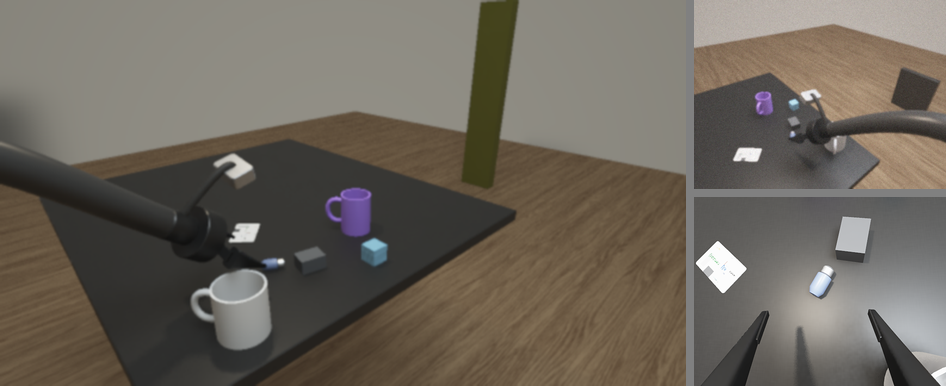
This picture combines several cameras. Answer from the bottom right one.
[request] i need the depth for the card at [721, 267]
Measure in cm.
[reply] 26.6 cm.
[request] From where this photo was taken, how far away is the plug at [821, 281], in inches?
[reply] 8.2 in.
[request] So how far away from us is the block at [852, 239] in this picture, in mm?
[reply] 209 mm.
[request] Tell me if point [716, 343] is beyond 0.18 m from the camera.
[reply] Yes.
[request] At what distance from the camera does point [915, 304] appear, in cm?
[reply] 20.2 cm.
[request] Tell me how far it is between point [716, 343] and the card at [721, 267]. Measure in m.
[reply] 0.122 m.
